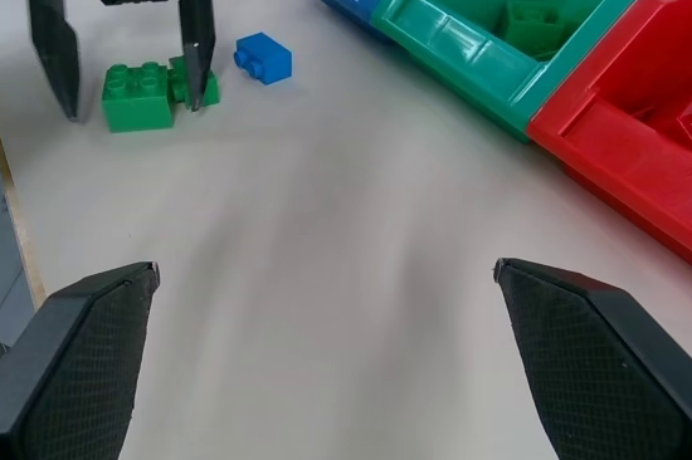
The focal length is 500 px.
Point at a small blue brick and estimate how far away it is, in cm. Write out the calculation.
Location: (262, 59)
Opposite edges: (237, 40), (289, 77)
Apparent size = sqrt((289 - 237)^2 + (77 - 40)^2) = 64 px
Actual size ≈ 3.6 cm
Distance from the camera = focal length * actual size / apparent size = 500 * 3.6 / 64 = 28.1 cm
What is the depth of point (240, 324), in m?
0.175
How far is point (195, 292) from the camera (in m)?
0.184
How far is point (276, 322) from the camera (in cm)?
17.7
